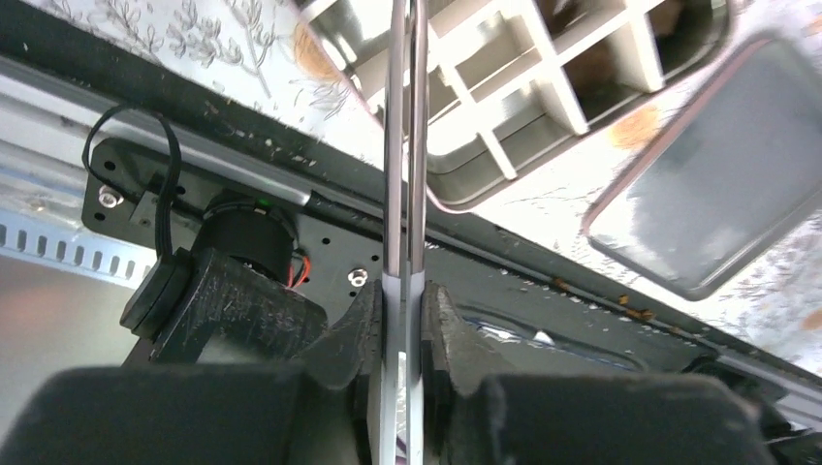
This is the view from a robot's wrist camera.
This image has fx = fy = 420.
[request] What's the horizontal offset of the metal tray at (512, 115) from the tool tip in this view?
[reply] Right 6.8cm
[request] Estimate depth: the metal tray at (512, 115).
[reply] 27.6cm
